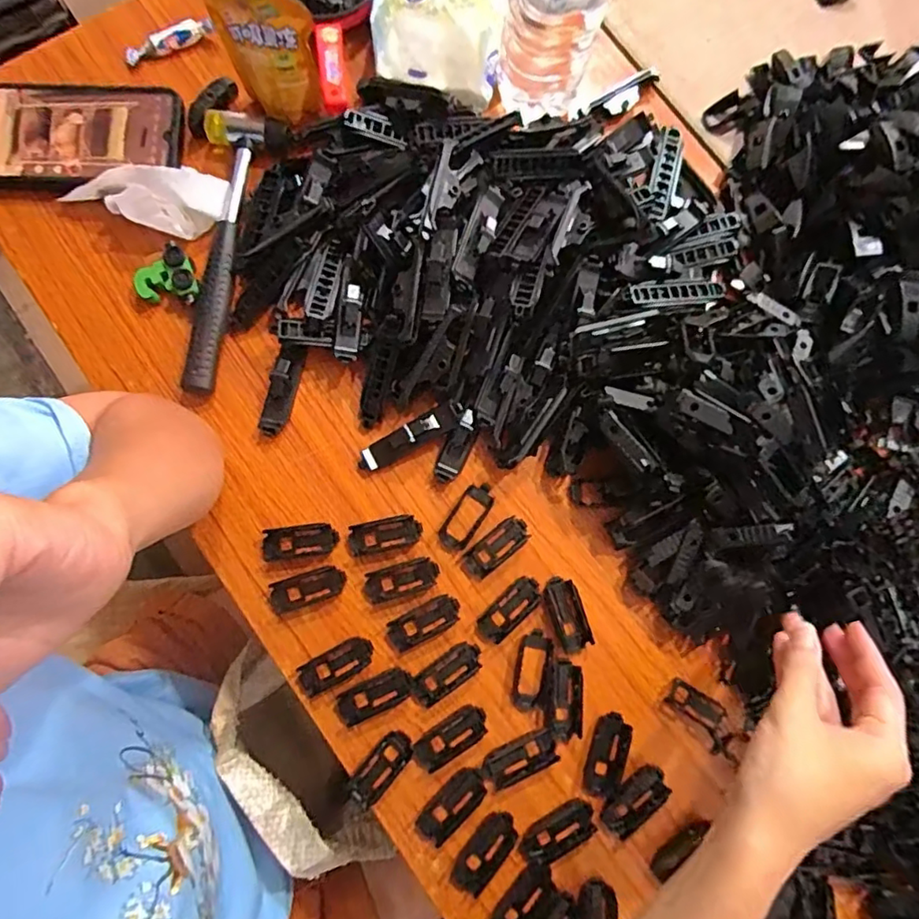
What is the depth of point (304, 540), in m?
0.39
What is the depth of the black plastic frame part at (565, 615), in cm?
39.3
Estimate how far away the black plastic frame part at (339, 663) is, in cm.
37.5
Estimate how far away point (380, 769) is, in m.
0.36
